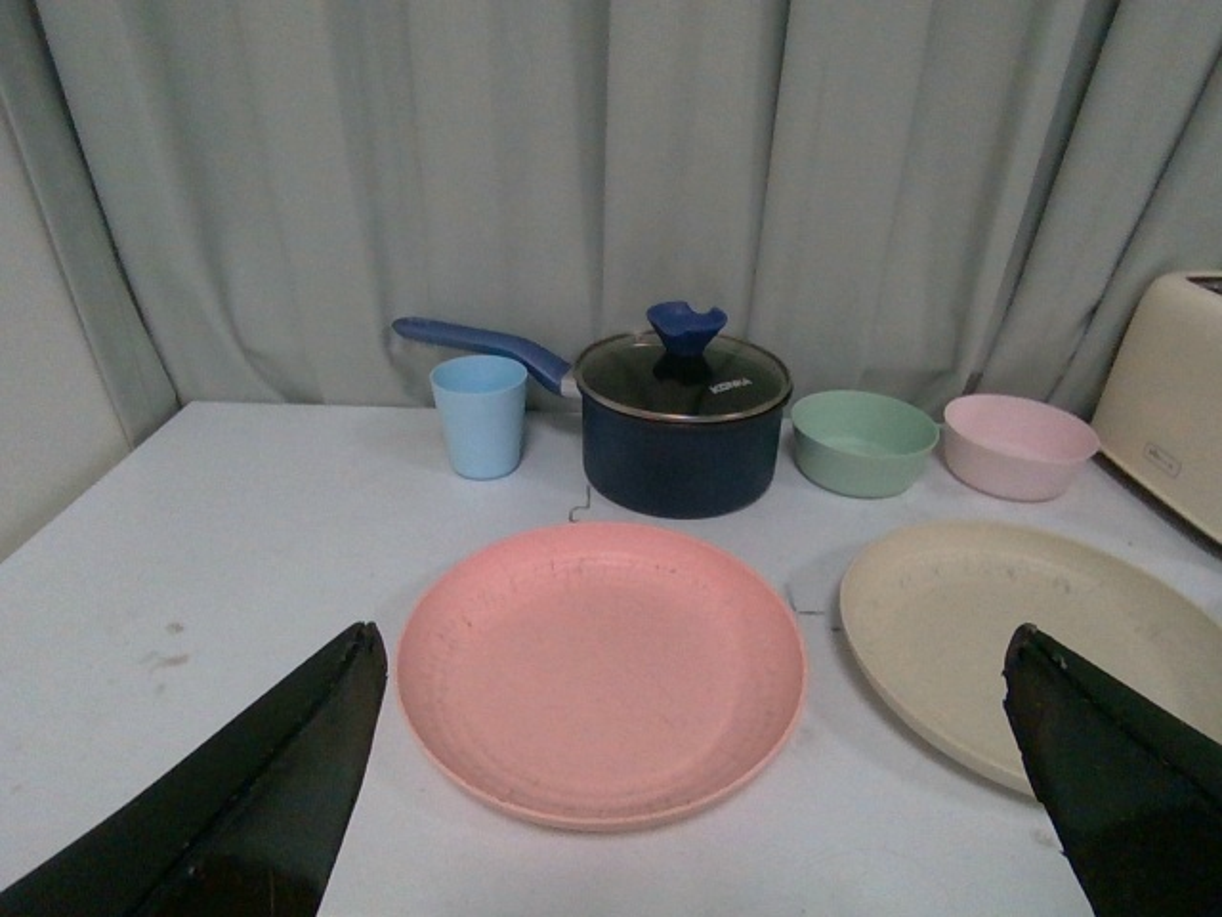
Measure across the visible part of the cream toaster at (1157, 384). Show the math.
Actual size: about 17.5 cm
Endpoints: (1157, 281), (1157, 497)
Apparent size = 497 - 281 = 216 px
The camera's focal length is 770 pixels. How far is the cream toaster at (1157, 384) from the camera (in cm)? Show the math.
Depth = focal length * actual size / apparent size = 770 * 17.5 / 216 = 62.4 cm
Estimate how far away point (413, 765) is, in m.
0.391
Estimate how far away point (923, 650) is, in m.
0.456
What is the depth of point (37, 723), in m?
0.411
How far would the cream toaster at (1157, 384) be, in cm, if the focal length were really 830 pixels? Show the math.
Depth = focal length * actual size / apparent size = 830 * 17.5 / 216 = 67.2 cm
